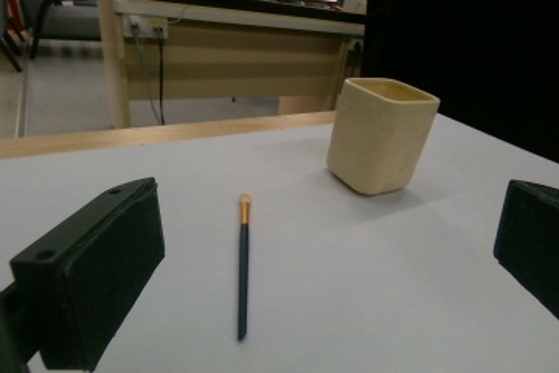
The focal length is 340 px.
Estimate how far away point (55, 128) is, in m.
1.950
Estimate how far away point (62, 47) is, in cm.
348.5
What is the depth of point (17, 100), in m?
2.221
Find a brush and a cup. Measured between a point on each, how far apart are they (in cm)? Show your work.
Brush: at (243, 269), depth ~ 25.3 cm
Cup: at (381, 135), depth ~ 33.3 cm
Gap across the image ~ 16.8 cm
Depth gap = 33.3 - 25.3 = 8.0 cm
Distance = sqrt(gap across the image**2 + depth gap**2) = sqrt(16.8**2 + 8.0**2) = 18.6 cm
